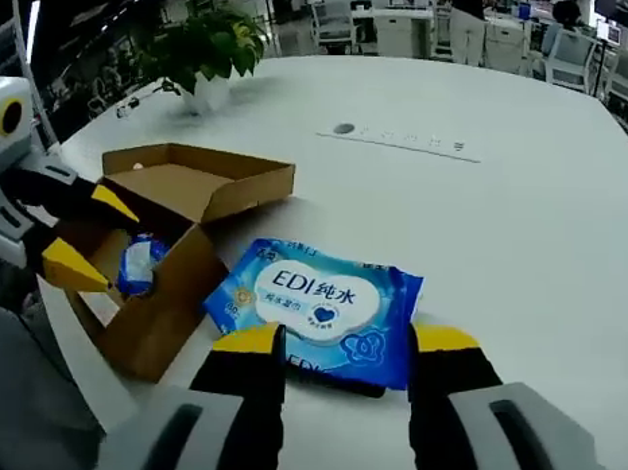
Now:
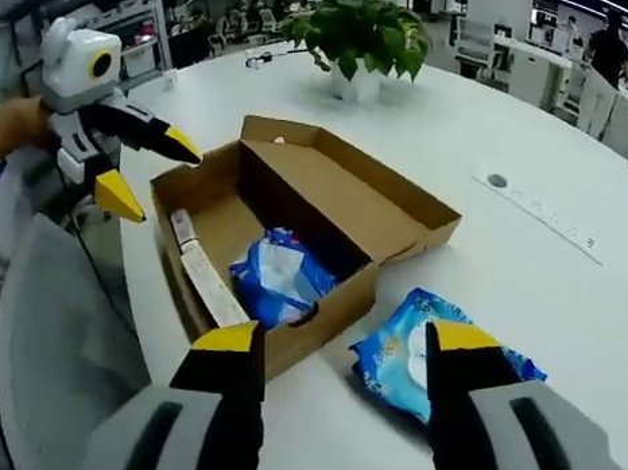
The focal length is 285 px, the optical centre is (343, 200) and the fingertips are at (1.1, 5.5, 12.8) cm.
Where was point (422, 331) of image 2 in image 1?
[268, 276]
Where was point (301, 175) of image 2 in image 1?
[155, 187]
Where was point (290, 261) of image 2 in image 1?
[143, 253]
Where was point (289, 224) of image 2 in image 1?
[151, 229]
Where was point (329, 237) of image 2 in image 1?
[177, 226]
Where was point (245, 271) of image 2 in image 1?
[117, 276]
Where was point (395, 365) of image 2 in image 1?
[249, 313]
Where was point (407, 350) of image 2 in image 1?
[255, 295]
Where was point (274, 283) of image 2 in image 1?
[135, 275]
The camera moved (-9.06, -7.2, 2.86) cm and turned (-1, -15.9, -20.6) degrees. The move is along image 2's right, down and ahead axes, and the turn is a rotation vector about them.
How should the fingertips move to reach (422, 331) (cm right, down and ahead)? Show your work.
Same point in image 1: (268, 276)
Lens distortion: too large to triangulate
Depth ≈ 23.1 cm
Right of the camera ≈ 7.2 cm
Down from the camera ≈ 11.9 cm
Offset = (right, down, depth) - fingertips = (7.2, 11.9, 23.1) - (1.1, 5.5, 12.8) = (6.1, 6.4, 10.3) cm
Is that point where the fingertips would close? no
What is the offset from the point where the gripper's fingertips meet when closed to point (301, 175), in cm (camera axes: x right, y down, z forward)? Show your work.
Same point in image 1: (155, 187)
Lens distortion: too large to triangulate
Depth ≈ 35.3 cm
Right of the camera = (x - centre x) × depth / focal length = (301 - 343) × 35.3 / 285 = -5.2 cm
Down from the camera = (y - centre y) × depth / focal length = (175 - 200) × 35.3 / 285 = -3.1 cm
Offset = (right, down, depth) - fingertips = (-5.2, -3.1, 35.3) - (1.1, 5.5, 12.8) = (-6.3, -8.6, 22.5) cm
Is that point where the fingertips would close? no
